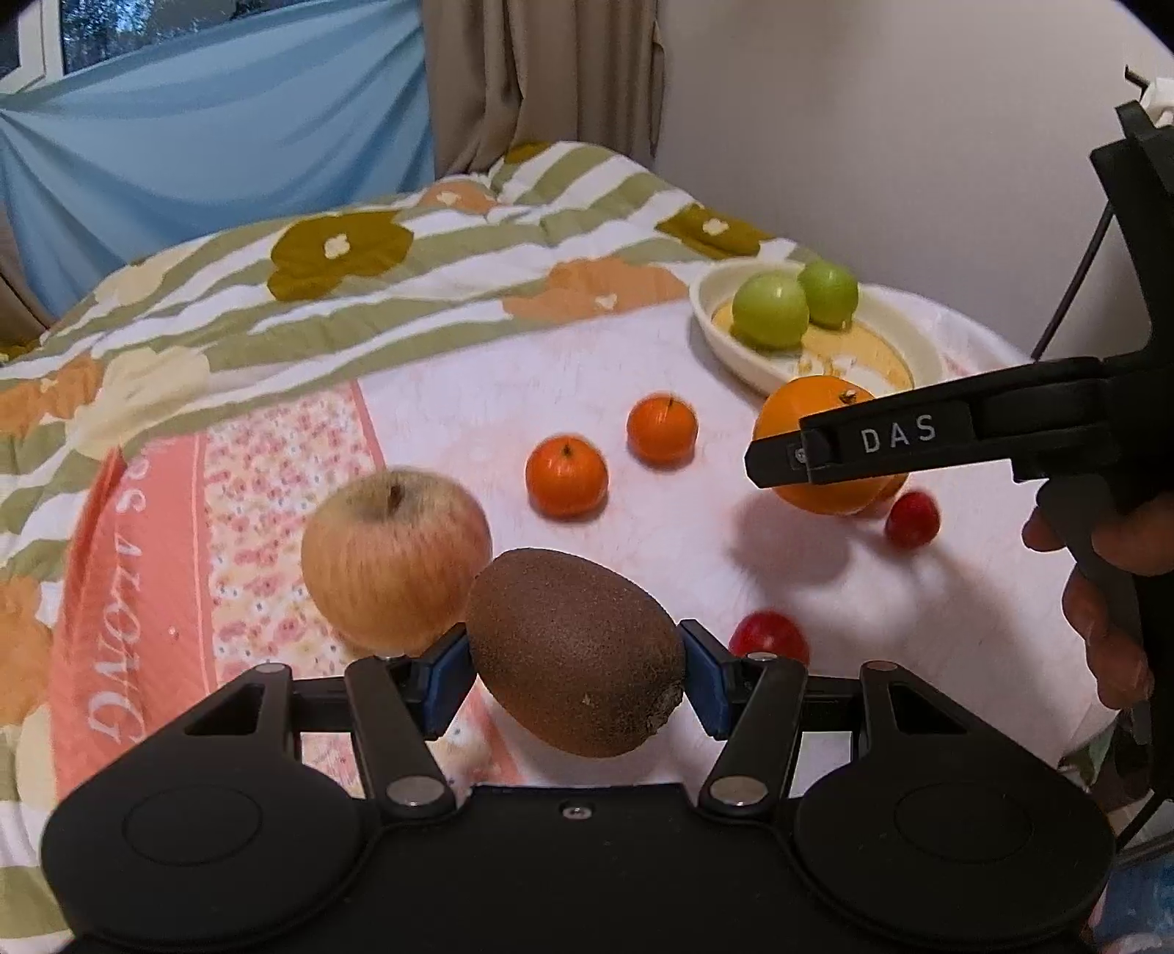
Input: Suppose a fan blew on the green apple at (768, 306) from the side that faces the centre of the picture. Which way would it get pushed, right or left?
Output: right
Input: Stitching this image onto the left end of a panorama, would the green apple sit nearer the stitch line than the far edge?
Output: yes
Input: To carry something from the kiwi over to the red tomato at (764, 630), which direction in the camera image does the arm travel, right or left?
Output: right
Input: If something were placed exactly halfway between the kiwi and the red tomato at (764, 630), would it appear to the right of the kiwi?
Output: yes
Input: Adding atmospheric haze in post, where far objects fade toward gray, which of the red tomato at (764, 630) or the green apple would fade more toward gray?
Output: the green apple
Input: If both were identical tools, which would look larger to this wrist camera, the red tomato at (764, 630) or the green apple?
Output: the red tomato
